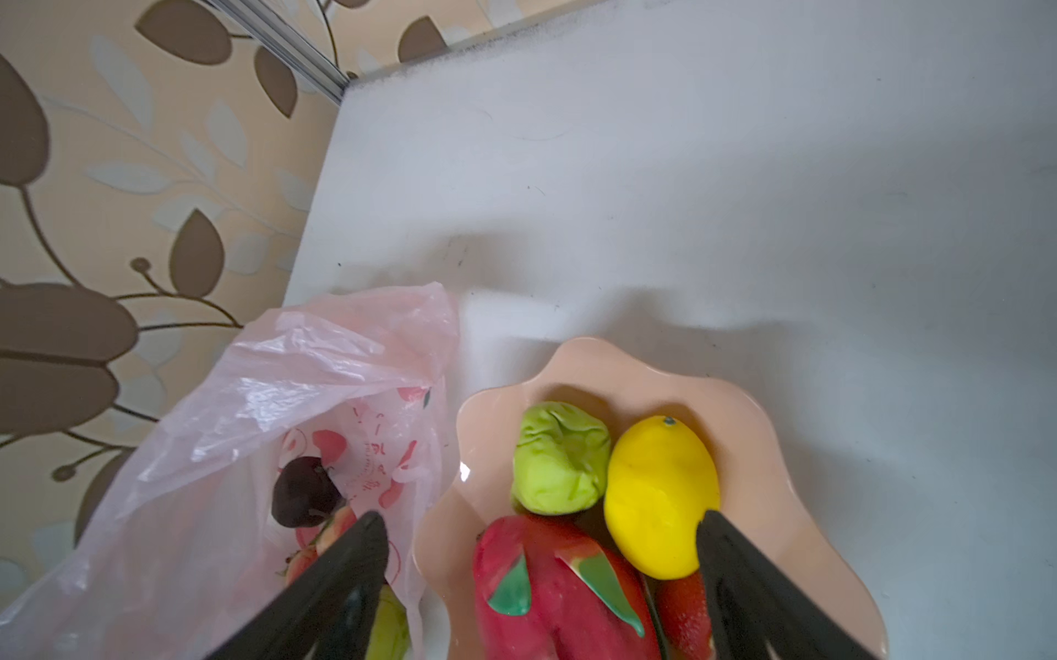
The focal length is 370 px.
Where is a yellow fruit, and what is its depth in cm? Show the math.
Position in the image: (662, 491)
Endpoints: (606, 491), (719, 504)
Size in the image = √((719 − 606)² + (504 − 491)²) = 114 px
True size ≈ 5.8 cm
Distance from the camera = focal length × true size / size in the image = 370 × 5.8 / 114 = 18.8 cm
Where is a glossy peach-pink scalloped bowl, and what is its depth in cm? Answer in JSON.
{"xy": [592, 377], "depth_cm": 24.6}
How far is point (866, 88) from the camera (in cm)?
25.6
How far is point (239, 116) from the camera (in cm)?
52.7
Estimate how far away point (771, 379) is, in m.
0.243
